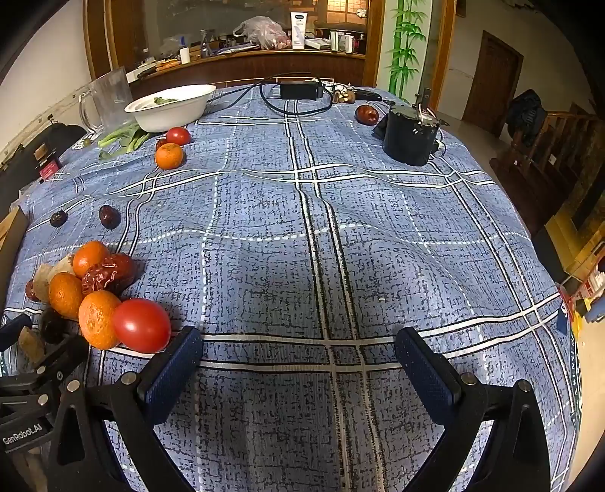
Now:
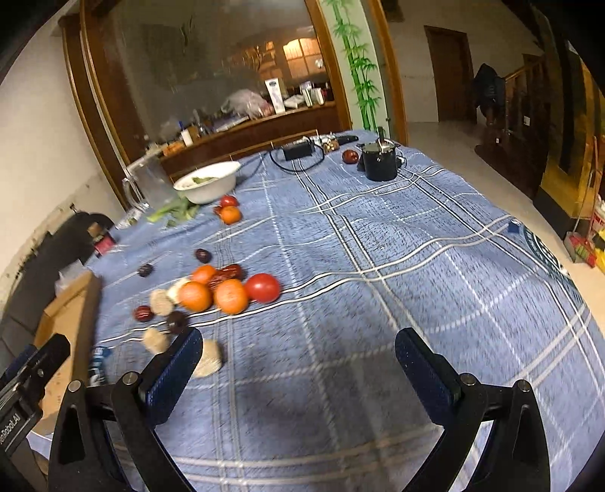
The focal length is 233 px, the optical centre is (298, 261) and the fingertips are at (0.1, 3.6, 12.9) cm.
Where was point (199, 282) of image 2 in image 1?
[76, 273]
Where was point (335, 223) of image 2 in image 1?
[311, 217]
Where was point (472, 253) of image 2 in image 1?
[510, 351]
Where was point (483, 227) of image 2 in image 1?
[532, 305]
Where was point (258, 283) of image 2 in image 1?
[133, 321]
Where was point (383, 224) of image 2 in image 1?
[400, 253]
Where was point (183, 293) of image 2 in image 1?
[54, 288]
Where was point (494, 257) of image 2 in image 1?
[531, 368]
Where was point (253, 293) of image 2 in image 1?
[122, 332]
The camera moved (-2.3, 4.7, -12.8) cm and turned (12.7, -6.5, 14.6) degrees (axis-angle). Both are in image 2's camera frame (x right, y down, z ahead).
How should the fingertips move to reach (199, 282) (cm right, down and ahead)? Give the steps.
Same point in image 1: (76, 273)
Lens distortion: too large to triangulate
Depth: about 24.7 cm
Right of the camera: about -11.3 cm
Down from the camera: about 2.4 cm
Offset = (right, down, depth) - fingertips = (-11.3, 2.4, 24.7) - (0.1, 3.6, 12.9) = (-11.4, -1.2, 11.8) cm
Between the fingers? no
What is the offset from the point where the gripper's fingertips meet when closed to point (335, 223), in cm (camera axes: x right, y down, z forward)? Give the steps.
Same point in image 1: (311, 217)
Lens distortion: small
Without the rotation = (311, 217) rotated by (-12.7, 6.5, -14.6) degrees = (332, 263)
Shift in y = 263 - 223 = 40 px
Pixels from centre = 263 - 261 = 2 px
Depth = (focal length * move down - pixels from centre * move ahead) / shift = (233 * 4.7 - 2 * (-12.8)) / 40 = (1095.1 - (-25.6)) / 40 = 1120.7 / 40 = 28.0 cm
Right of the camera = (x - centre x) * depth / focal length = (335 - 298) * 28.0 / 233 = 4.4 cm
Down from the camera = (y - centre y) * depth / focal length = (223 - 261) * 28.0 / 233 = -4.6 cm
Offset = (right, down, depth) - fingertips = (4.4, -4.6, 28.0) - (0.1, 3.6, 12.9) = (4.3, -8.2, 15.1) cm
Between the fingers? no
